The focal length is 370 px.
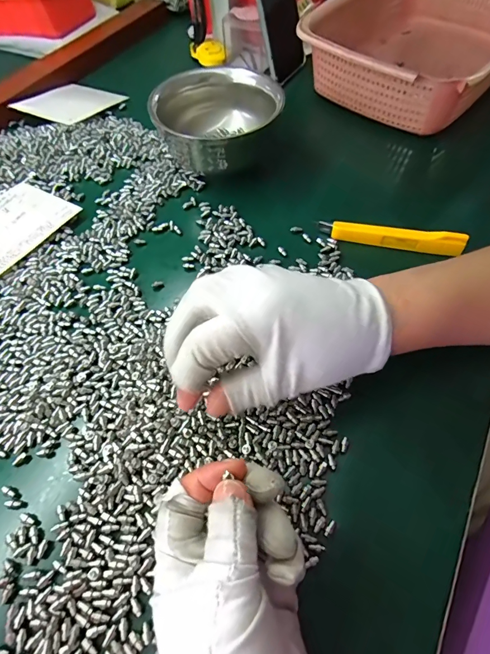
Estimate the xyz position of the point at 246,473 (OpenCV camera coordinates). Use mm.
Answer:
(1, 74, 184)

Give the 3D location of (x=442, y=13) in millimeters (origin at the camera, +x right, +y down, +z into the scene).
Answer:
(277, -438, 526)

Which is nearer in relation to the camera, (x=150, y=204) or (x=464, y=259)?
(x=464, y=259)

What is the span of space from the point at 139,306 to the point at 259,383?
0.154 m

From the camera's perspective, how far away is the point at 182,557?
0.169 meters

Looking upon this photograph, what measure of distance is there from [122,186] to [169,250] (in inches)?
4.16

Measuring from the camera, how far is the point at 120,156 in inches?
16.55

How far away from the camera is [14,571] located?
214mm

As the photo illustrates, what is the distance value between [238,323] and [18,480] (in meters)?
0.188

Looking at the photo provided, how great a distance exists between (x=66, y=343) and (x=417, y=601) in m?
0.291

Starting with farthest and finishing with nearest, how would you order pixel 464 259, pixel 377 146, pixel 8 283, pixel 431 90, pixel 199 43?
pixel 199 43
pixel 377 146
pixel 431 90
pixel 8 283
pixel 464 259

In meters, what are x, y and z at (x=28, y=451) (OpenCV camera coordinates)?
(-0.145, 0.084, 0.252)

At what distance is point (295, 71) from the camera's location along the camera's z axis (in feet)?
1.720

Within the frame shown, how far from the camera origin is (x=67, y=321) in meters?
0.307

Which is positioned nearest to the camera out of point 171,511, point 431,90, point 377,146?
point 171,511

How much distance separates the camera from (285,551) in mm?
161

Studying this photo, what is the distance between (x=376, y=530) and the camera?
0.730 feet

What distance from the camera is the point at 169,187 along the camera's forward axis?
1.281ft

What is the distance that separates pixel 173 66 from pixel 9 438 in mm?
690

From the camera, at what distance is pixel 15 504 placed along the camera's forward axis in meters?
0.233

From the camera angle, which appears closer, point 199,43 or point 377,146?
point 377,146

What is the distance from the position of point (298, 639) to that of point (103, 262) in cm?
30.6

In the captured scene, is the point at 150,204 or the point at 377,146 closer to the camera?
the point at 150,204
